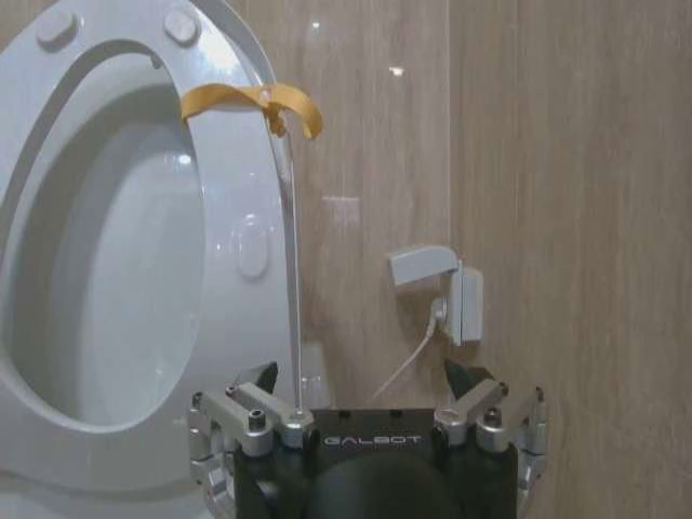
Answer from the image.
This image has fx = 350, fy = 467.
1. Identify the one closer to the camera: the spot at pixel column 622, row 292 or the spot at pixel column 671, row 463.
spot at pixel column 671, row 463
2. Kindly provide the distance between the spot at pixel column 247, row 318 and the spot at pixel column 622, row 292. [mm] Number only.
342
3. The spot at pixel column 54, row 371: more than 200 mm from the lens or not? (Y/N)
Y
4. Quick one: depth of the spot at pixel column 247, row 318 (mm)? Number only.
321
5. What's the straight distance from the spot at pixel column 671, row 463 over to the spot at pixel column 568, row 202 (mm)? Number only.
199
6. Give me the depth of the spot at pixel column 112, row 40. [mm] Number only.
368
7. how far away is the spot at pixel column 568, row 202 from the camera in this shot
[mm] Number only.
377
